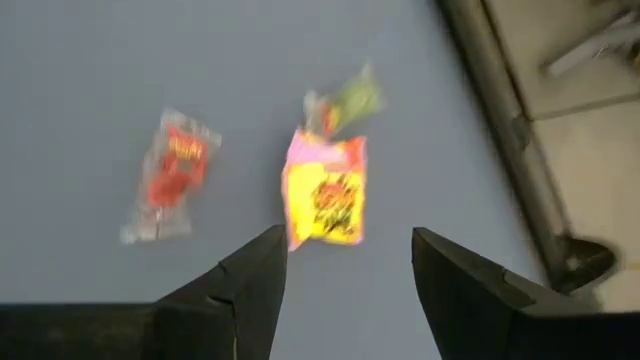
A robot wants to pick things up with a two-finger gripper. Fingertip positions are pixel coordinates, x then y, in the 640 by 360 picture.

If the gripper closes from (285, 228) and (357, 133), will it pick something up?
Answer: No

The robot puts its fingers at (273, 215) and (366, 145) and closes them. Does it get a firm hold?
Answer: No

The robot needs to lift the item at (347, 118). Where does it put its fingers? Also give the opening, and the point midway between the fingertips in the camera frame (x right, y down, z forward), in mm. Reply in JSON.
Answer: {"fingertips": [[267, 149], [371, 167]], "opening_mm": 82, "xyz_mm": [0, -16, 233]}

